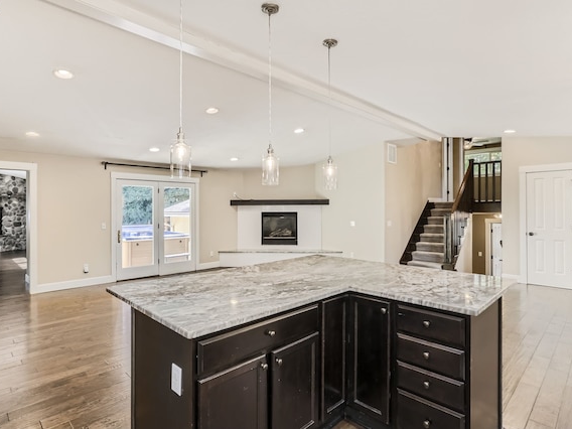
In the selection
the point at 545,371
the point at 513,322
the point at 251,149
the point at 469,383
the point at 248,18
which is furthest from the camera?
the point at 251,149

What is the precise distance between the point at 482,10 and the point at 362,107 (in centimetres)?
235

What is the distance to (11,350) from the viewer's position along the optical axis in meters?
3.27

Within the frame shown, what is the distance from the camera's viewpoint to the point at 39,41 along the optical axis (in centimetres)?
246

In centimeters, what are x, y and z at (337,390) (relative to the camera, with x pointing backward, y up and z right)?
(-214, -112, 33)

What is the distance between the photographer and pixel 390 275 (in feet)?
8.45

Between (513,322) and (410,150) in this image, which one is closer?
(513,322)

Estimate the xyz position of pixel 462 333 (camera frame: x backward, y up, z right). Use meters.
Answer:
(-1.79, -0.63, 0.94)

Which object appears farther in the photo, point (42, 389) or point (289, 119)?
point (289, 119)

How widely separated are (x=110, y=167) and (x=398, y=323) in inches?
243

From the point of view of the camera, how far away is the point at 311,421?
1.95 m

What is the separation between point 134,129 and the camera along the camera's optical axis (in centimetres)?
459

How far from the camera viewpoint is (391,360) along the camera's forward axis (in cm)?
203

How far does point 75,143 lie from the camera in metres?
5.07

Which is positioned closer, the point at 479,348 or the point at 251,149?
the point at 479,348

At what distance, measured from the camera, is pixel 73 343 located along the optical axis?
3.44 meters

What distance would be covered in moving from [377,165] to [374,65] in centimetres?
371

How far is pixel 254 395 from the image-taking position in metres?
1.64

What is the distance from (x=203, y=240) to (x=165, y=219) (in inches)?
42.3

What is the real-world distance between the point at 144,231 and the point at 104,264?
39.1 inches

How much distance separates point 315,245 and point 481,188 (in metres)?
4.28

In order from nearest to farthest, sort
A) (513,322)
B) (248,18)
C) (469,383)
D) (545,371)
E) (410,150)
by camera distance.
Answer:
(469,383) < (248,18) < (545,371) < (513,322) < (410,150)

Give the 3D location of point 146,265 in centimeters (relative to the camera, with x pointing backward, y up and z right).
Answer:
(-691, -107, -294)
